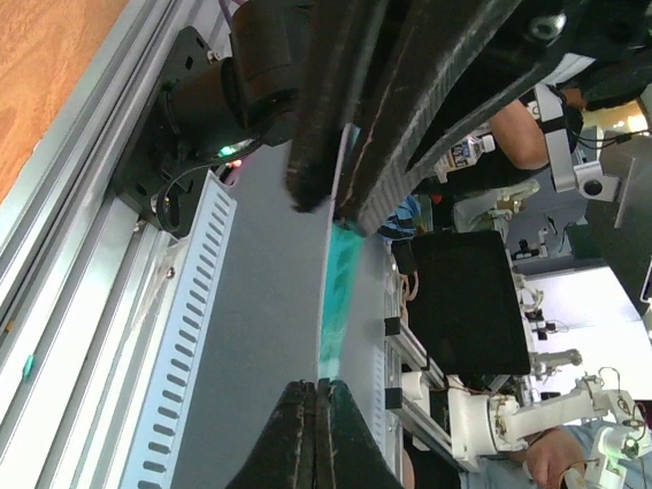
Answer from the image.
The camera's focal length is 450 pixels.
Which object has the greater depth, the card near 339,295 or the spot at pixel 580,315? spot at pixel 580,315
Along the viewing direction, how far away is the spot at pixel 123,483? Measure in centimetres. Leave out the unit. 25.7
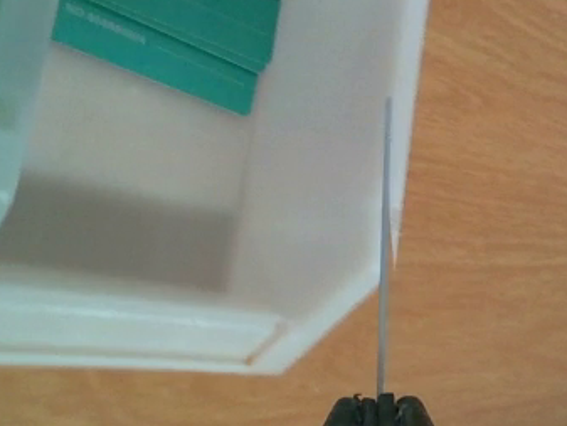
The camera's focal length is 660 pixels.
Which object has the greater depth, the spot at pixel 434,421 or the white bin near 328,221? spot at pixel 434,421
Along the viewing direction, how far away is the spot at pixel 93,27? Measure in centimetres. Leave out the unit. 22.4
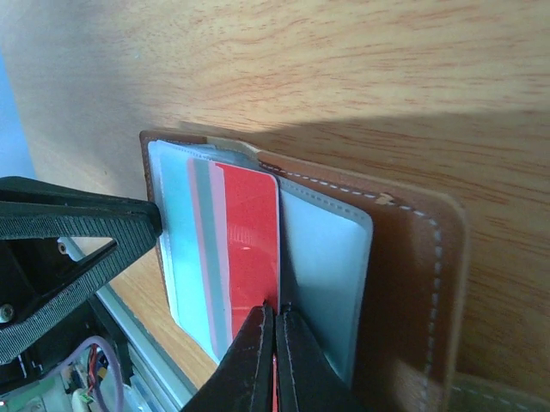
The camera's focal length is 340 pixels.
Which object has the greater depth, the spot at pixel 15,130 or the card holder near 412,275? spot at pixel 15,130
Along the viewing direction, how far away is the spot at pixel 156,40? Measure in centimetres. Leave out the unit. 13.9
